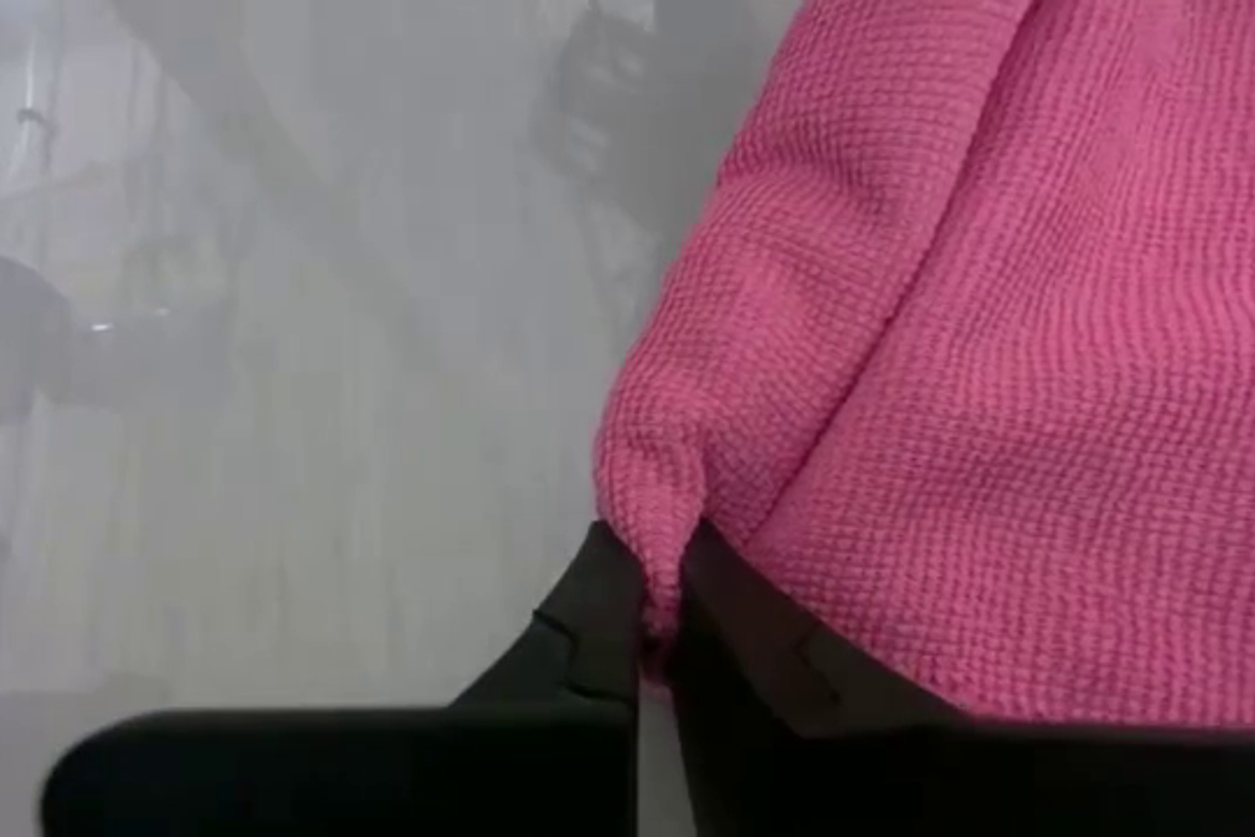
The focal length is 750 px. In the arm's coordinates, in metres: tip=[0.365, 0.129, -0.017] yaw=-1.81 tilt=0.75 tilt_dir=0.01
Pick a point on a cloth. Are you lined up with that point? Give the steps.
Cloth: at (972, 387)
Spot straight below the gripper: (665, 547)
Gap right in the picture ~ 0.045 m
Gap up in the picture ~ 0.021 m
Picture right, in the arm's axes = (cos(yaw), sin(yaw)) = (cos(-1.81), sin(-1.81)) = (-0.237, -0.972)
Picture up, in the arm's axes = (-sin(yaw), cos(yaw)) = (0.972, -0.237)
Move = gap right * picture right + gap up * picture up = 0.045 * (-0.237, -0.972) + 0.021 * (0.972, -0.237) = (0.010, -0.049) m
New position = tip + move = (0.365, 0.129) + (0.010, -0.049) = (0.375, 0.080) m
Length of the move = sqrt(0.010**2 + (-0.049)**2) = 0.050 m
Lined up (within 0.02 m)? 0.050 >= 0.02, so no
